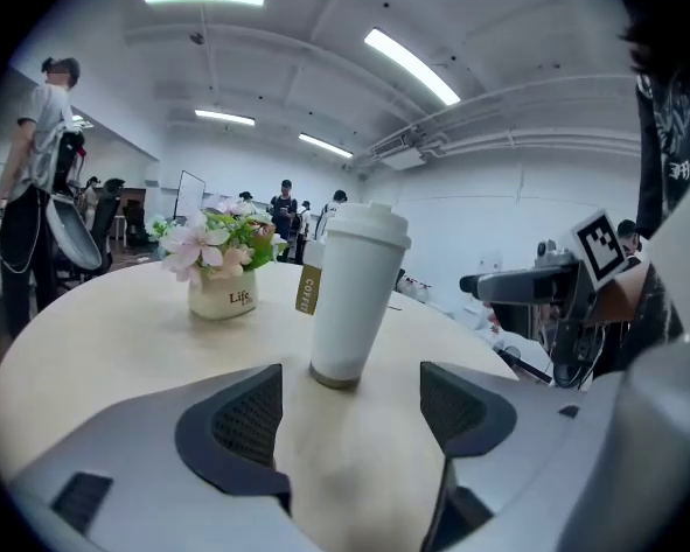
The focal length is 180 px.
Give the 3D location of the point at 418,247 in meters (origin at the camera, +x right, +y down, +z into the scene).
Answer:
(1.475, -0.572, 3.354)

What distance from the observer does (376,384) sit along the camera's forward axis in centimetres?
20.5

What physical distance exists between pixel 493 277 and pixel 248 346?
30.6 cm

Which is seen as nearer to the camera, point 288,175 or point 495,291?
point 495,291

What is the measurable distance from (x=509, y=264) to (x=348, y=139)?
4.414 meters

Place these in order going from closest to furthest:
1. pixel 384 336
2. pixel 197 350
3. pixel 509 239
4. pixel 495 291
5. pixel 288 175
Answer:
1. pixel 495 291
2. pixel 197 350
3. pixel 384 336
4. pixel 509 239
5. pixel 288 175

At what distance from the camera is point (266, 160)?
406.5 centimetres

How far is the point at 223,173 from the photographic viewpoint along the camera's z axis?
145.54 inches

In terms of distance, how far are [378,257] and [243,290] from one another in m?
0.250

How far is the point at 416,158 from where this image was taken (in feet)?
10.185

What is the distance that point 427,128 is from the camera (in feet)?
8.343

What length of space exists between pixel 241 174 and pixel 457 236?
5172 millimetres

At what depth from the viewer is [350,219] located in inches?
5.69

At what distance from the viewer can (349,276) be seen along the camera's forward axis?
0.153 m

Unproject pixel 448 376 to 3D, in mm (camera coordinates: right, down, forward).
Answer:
(45, 44, 63)

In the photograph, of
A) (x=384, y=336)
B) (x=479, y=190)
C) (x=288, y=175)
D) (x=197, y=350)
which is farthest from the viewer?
(x=288, y=175)

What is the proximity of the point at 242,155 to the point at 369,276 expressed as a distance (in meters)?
5.522

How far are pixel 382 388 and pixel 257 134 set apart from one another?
5.725 m

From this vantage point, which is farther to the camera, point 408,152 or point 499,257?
point 408,152

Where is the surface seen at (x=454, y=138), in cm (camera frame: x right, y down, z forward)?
(194.0, -251.3, 237.6)

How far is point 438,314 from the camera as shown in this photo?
55.0 centimetres

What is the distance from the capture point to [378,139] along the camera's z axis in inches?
141.56
